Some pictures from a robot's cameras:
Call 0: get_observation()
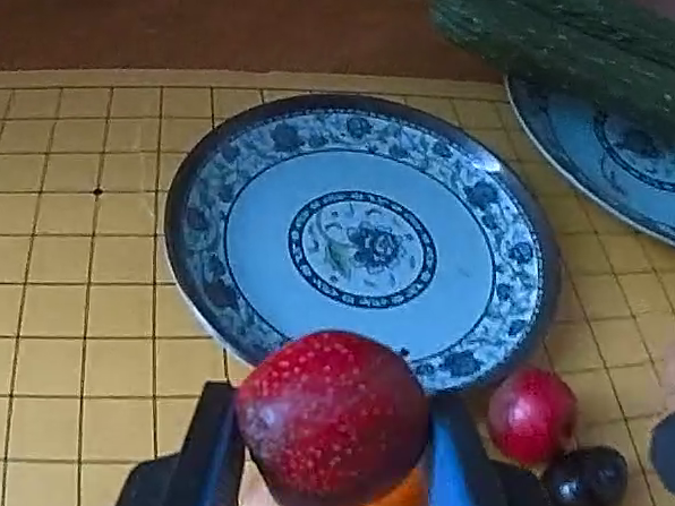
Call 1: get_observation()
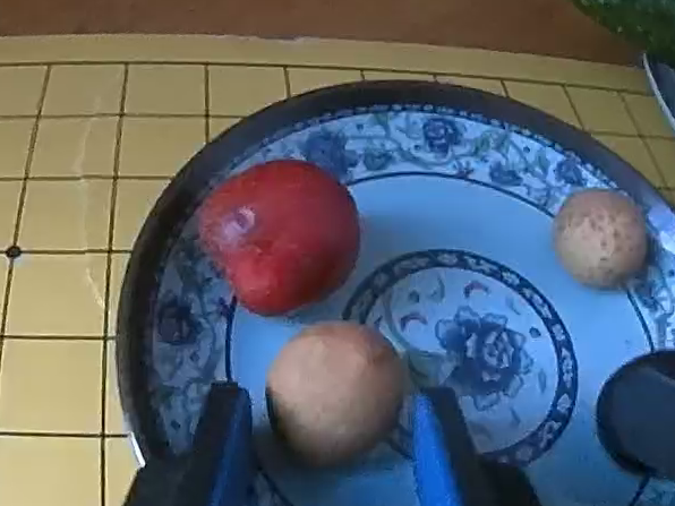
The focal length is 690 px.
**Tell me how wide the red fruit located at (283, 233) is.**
roughly 3.0 centimeters

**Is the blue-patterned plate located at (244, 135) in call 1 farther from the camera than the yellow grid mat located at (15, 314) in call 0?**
no

